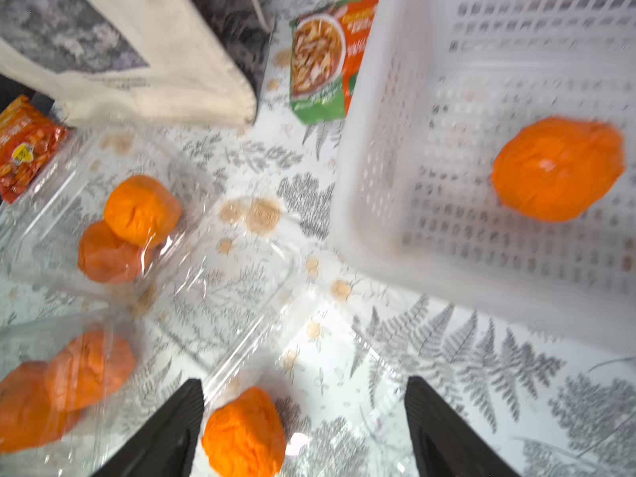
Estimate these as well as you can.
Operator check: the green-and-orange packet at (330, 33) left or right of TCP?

Right

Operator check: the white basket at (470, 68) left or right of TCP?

Right

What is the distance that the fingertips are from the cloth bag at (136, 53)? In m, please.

0.358m

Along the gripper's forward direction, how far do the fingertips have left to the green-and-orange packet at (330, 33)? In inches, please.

12.5in

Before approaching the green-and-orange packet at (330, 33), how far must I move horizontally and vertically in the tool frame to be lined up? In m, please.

0.032m to the right; 0.150m up

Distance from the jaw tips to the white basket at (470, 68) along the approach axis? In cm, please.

24.8cm

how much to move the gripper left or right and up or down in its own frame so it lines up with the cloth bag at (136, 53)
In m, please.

0.182m to the left; 0.128m up

